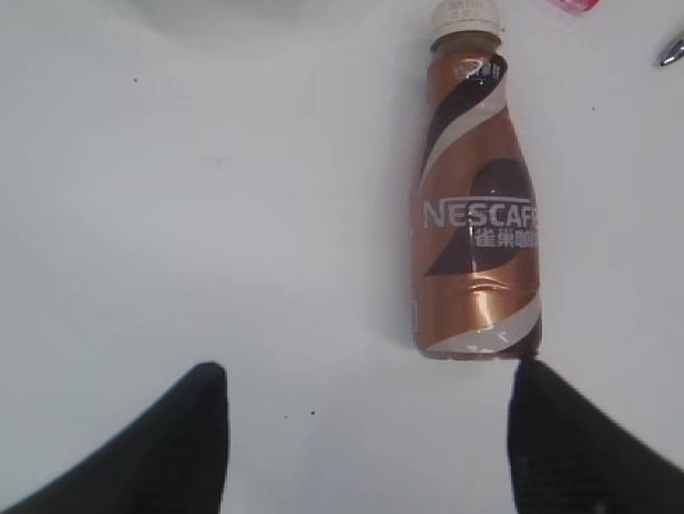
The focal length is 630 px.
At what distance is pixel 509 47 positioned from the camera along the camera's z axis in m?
0.330

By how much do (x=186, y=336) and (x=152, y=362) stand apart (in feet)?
0.061

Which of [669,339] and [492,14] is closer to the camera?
[492,14]

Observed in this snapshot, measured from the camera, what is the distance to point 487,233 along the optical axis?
265 millimetres

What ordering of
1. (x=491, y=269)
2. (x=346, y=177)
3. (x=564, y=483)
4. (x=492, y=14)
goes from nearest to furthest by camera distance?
(x=564, y=483) → (x=491, y=269) → (x=492, y=14) → (x=346, y=177)

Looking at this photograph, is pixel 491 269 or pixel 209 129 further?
pixel 209 129

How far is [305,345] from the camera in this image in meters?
0.308

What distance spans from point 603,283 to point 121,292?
0.241 meters

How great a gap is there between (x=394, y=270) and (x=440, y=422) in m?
0.079

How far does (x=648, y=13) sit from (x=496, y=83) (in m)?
0.127

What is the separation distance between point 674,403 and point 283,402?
204 millimetres

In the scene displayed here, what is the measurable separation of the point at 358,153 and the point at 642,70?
6.43 inches

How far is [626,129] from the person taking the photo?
0.337 m

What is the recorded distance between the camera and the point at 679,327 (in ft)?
1.103

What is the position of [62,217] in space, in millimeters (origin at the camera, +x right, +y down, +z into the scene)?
(-128, -18, 295)

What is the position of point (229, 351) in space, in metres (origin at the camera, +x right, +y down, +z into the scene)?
(-0.053, 0.045, 0.303)

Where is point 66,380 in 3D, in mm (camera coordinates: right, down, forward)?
(-124, 55, 293)

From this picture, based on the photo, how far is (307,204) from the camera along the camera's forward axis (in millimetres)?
311

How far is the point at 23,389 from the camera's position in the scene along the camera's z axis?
0.290 metres

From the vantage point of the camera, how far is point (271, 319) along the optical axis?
30.7cm

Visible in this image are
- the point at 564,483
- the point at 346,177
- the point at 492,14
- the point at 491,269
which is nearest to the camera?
the point at 564,483

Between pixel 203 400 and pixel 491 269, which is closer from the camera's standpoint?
pixel 203 400

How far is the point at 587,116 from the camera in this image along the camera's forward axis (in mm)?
334
